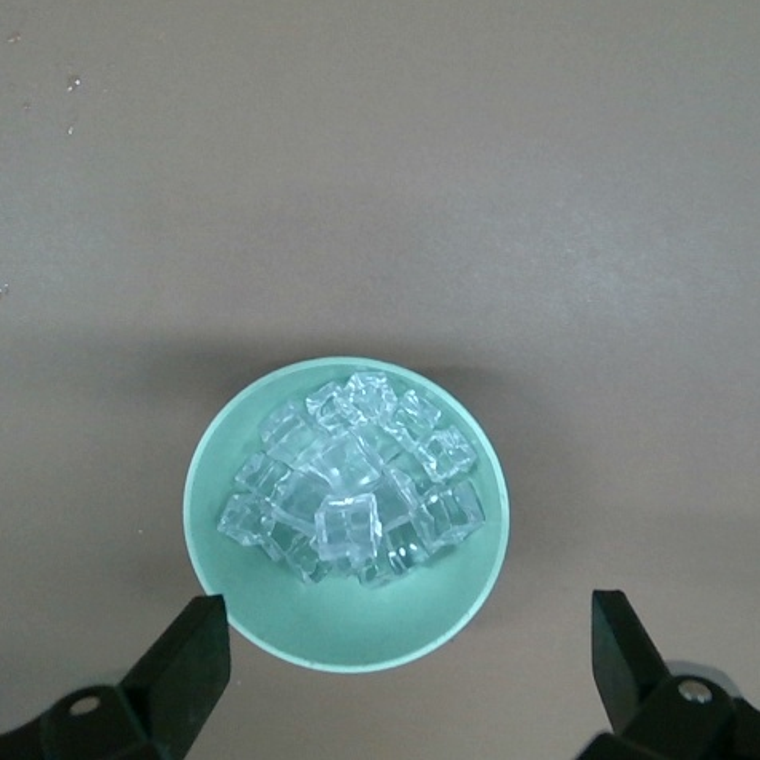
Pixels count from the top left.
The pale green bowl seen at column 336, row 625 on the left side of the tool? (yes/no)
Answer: Yes.
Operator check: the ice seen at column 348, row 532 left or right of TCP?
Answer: Left.
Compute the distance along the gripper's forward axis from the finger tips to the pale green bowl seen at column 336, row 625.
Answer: Approx. 10.9 cm.
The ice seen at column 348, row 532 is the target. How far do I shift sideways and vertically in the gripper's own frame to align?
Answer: Left by 3.4 cm / down by 2.3 cm.
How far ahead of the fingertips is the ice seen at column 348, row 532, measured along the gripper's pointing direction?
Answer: Approx. 11.6 cm.
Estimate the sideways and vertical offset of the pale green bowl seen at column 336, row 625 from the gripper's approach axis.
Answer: Left by 4.0 cm / down by 6.4 cm.
